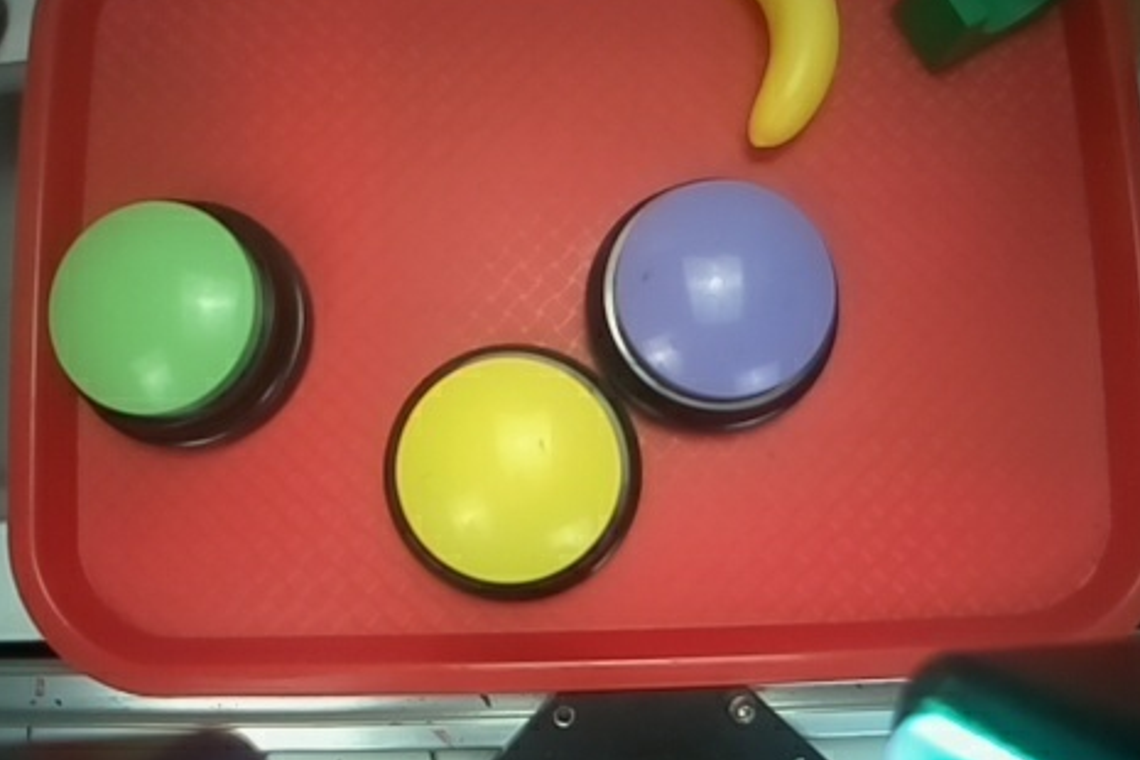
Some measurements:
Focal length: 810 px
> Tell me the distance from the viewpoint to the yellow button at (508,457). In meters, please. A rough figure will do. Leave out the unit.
0.24
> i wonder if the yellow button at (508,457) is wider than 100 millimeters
No.
